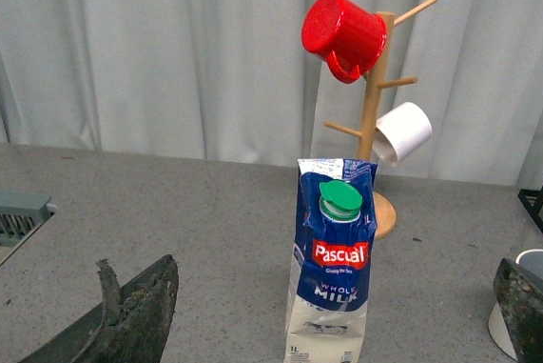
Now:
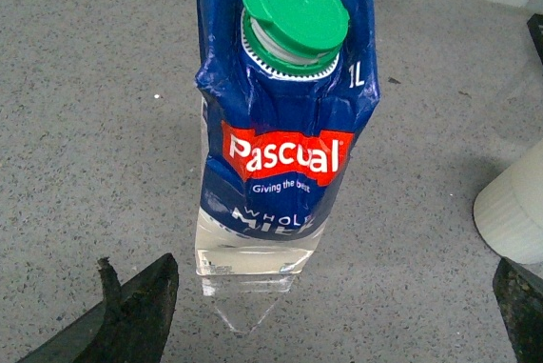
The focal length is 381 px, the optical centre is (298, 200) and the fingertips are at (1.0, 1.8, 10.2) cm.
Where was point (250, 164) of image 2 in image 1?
[324, 257]
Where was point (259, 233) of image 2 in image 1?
[328, 304]
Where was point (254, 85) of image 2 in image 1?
[325, 225]
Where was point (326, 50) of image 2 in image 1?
[353, 209]
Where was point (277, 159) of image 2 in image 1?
[336, 258]
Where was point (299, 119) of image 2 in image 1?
[344, 239]
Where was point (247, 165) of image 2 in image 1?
[323, 258]
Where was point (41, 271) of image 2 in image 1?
[186, 358]
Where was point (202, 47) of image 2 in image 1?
[305, 215]
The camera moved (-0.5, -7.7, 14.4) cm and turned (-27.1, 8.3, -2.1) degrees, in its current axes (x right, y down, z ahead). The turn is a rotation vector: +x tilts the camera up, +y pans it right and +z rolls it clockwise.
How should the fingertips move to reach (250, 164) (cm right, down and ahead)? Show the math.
Same point in image 1: (324, 257)
Lens distortion: small
Without the rotation = (324, 257) rotated by (27.1, -8.3, 2.1) degrees = (269, 71)
Shift in y = 71 - 164 = -93 px
Pixels from centre = 71 - 200 = -129 px
Depth = (focal length · move down - pixels from centre · move ahead) / shift = (381 · (-7.7) - (-129) · 14.4) / (-93) = (-2933.7 - (-1857.6)) / (-93) = -1076.1 / (-93) = 11.6 cm
Right of the camera = (x - centre x) · depth / focal length = (250 - 298) · 11.6 / 381 = -1.5 cm
Down from the camera = (y - centre y) · depth / focal length = (164 - 200) · 11.6 / 381 = -1.1 cm
From the fingertips = (right, down, depth) - fingertips = (-1.5, -1.1, 11.6) - (1.0, 1.8, 10.2) = (-2.5, -2.9, 1.4) cm
Would the fingertips close on that exact spot? no
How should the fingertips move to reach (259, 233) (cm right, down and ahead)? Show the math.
Same point in image 1: (328, 304)
Lens distortion: small
Without the rotation = (328, 304) rotated by (27.1, -8.3, 2.1) degrees = (271, 120)
Shift in y = 120 - 233 = -113 px
Pixels from centre = 120 - 200 = -80 px
Depth = (focal length · move down - pixels from centre · move ahead) / shift = (381 · (-7.7) - (-80) · 14.4) / (-113) = (-2933.7 - (-1152)) / (-113) = -1781.7 / (-113) = 15.8 cm
Right of the camera = (x - centre x) · depth / focal length = (259 - 298) · 15.8 / 381 = -1.6 cm
Down from the camera = (y - centre y) · depth / focal length = (233 - 200) · 15.8 / 381 = 1.4 cm
From the fingertips = (right, down, depth) - fingertips = (-1.6, 1.4, 15.8) - (1.0, 1.8, 10.2) = (-2.6, -0.4, 5.6) cm
Would the fingertips close on that exact spot? no
